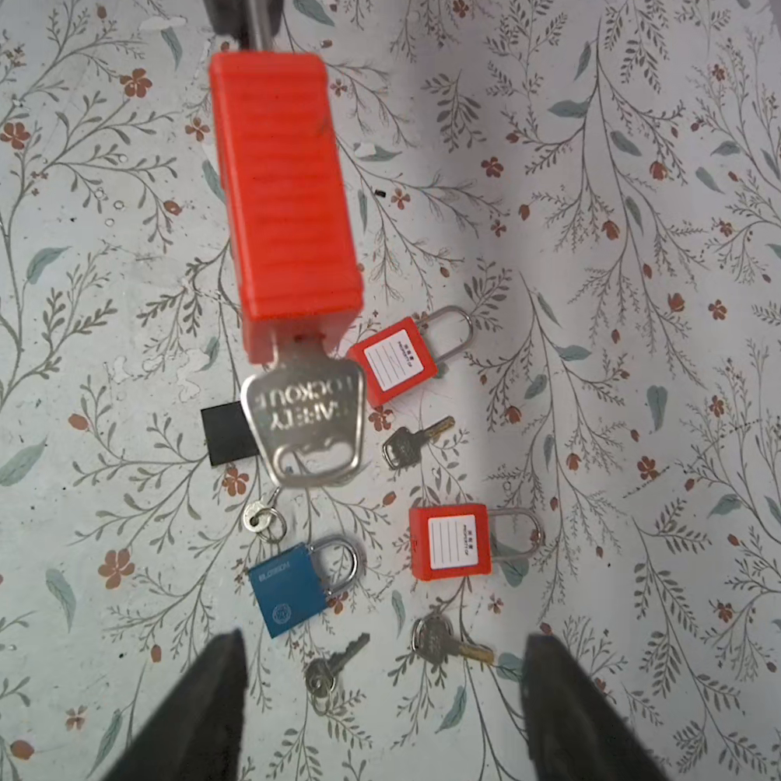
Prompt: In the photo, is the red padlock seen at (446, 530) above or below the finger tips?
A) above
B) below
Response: A

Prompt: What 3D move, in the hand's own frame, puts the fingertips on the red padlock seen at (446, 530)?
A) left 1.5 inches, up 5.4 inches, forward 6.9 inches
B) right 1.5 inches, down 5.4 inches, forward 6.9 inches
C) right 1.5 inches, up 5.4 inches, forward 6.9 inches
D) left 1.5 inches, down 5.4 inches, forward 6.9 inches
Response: B

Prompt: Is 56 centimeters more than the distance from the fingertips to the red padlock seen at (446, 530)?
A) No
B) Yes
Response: B

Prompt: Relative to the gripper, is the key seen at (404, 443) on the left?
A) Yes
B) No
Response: B

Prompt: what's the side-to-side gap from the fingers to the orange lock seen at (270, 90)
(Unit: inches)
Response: Left 0.7 inches.

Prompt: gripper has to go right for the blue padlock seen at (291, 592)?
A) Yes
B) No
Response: B

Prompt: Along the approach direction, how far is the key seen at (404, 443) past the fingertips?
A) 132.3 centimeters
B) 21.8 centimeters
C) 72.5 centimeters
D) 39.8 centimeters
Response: B

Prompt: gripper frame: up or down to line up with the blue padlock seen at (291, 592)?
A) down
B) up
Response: A

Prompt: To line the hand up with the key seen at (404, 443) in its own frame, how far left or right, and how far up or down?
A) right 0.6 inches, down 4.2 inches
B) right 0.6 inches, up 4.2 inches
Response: A

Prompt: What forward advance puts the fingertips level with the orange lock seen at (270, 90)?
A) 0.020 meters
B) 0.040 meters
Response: B

